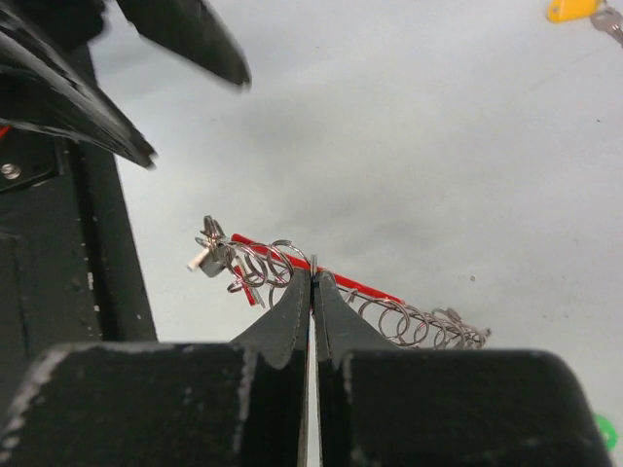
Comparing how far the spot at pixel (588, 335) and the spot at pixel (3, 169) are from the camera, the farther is the spot at pixel (3, 169).
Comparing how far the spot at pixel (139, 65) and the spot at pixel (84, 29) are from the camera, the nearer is the spot at pixel (84, 29).
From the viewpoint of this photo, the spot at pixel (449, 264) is 29.7 centimeters away.
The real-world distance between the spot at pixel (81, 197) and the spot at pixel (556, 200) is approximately 40.9 centimeters.
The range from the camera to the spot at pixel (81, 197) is 34.2 centimeters.
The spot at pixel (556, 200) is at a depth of 30.5 centimeters.
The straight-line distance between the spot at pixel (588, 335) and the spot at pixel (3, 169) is 50.9 centimeters.
